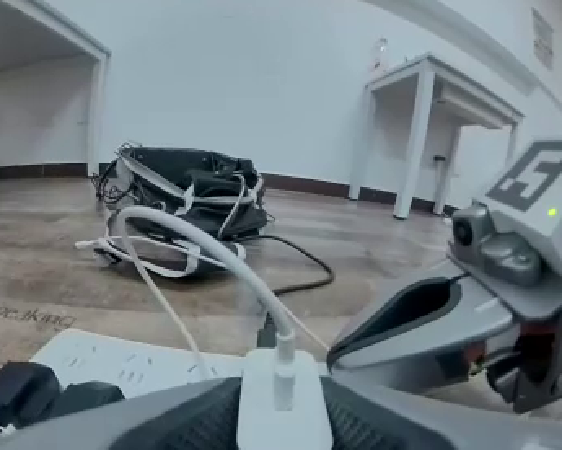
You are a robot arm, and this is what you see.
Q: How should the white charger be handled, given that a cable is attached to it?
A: It should be gripped gently by its body, without pulling or bending the attached cable.
Q: How far off is point x=434, y=286 from whoever took this picture, in mm? Tell me briefly.
A: Roughly 145 millimeters.
Q: What's the camera depth reading for point x=259, y=233, in mm? Tell me briefly.
A: 516 millimeters or so.
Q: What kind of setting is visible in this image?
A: The setting is an indoor room with pale walls and a brownish floor.
Q: Order point x=300, y=232 and the small white block-shaped charger located at x=284, y=413 by distance to the camera: which is closest? Answer in a sentence.
A: The small white block-shaped charger located at x=284, y=413 is closer.
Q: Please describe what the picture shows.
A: The picture shows a gripper near a white charger with a cable plugged into it, with a white power strip, a dark bag and white tables also in view.
Q: Camera distance of point x=342, y=74, in mm? Tell me briefly.
A: Depth: 1430 millimeters.
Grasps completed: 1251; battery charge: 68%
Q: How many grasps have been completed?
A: A total of 1251 grasps have been completed.
